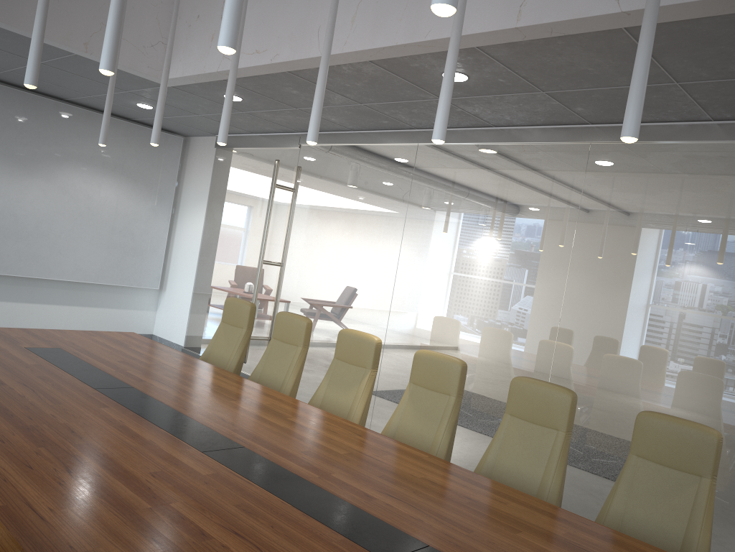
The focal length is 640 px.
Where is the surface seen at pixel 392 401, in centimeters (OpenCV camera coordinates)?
(27, 137, 696)

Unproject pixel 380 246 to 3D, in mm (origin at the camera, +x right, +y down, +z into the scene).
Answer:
(144, -334, 7307)

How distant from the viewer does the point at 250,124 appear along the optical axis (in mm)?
8454

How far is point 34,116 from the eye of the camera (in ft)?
28.2

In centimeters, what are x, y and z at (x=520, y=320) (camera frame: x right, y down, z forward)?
(144, 42, 602)

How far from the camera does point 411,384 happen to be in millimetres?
4584

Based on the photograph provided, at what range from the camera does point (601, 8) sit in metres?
3.47

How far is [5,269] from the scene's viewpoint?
28.2ft

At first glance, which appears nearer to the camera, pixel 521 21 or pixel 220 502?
pixel 220 502

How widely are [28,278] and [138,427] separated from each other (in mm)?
6772

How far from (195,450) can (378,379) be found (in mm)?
4116

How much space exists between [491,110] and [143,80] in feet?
12.4

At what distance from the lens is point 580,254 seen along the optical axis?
5687mm

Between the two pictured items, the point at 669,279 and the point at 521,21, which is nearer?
the point at 521,21

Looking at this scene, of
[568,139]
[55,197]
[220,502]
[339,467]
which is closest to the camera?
[220,502]

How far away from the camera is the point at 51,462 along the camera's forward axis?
2680 mm

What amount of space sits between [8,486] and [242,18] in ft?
11.6

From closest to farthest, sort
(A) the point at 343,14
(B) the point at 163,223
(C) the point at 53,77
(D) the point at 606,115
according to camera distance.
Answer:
(A) the point at 343,14
(D) the point at 606,115
(C) the point at 53,77
(B) the point at 163,223

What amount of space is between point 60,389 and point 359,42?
314 centimetres

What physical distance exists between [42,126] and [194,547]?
321 inches

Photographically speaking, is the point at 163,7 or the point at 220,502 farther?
the point at 163,7

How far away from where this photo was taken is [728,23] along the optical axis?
3.35m

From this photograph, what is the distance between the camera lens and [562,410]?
12.5 feet
